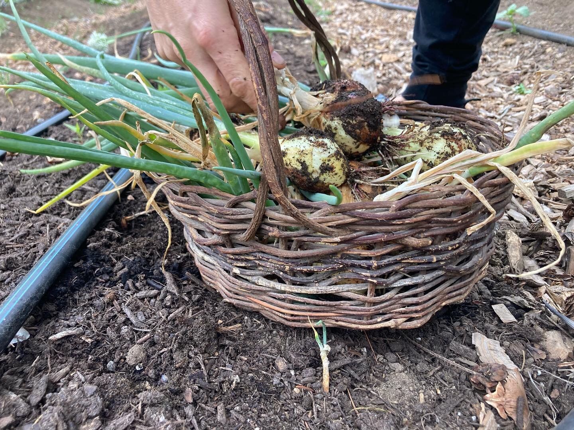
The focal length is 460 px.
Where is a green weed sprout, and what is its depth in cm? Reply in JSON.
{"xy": [323, 352], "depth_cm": 34.8}
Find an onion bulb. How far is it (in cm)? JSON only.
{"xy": [336, 112], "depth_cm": 41.6}
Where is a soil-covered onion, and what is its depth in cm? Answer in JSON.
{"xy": [428, 143], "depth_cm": 40.1}
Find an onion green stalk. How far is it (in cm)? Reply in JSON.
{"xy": [217, 105], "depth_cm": 33.2}
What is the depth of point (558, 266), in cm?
42.6
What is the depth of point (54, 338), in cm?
36.6
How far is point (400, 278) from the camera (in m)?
0.343
